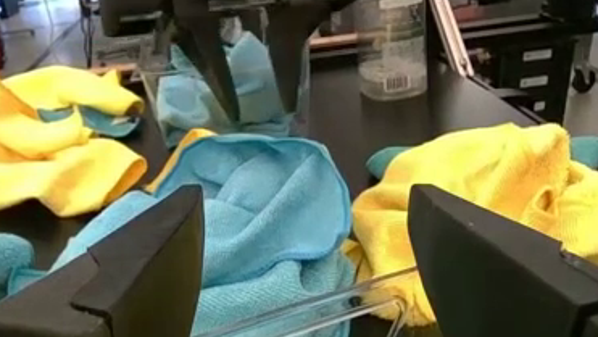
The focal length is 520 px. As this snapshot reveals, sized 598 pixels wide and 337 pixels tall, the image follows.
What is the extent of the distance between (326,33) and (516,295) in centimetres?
81.4

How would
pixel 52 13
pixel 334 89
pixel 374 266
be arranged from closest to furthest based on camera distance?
1. pixel 374 266
2. pixel 334 89
3. pixel 52 13

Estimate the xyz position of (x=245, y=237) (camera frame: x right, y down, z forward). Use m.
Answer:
(-0.031, 0.040, 0.304)

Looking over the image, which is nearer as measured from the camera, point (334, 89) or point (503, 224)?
point (503, 224)

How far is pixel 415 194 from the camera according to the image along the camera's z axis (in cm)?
10.7

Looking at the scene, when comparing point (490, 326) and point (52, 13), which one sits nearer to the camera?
point (490, 326)

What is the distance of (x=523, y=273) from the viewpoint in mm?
72

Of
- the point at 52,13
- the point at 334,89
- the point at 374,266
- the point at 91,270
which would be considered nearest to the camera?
the point at 91,270

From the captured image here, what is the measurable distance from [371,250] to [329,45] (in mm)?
511

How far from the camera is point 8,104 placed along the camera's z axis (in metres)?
0.502

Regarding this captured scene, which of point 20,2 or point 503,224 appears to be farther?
point 20,2

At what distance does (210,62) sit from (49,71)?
17.14 inches

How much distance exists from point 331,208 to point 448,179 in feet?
0.327

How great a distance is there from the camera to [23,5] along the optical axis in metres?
4.554

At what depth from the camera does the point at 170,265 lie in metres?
0.079

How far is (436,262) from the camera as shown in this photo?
9.7 cm

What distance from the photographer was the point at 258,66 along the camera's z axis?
40.5 cm

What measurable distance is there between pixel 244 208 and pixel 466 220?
255mm

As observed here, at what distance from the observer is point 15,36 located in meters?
4.216

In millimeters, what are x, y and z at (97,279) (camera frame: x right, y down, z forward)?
(-26, 14, 66)

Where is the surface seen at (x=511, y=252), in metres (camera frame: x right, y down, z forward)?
(0.030, 0.012, 0.077)

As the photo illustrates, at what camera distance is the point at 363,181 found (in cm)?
47.1

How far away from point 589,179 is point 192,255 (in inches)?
13.53
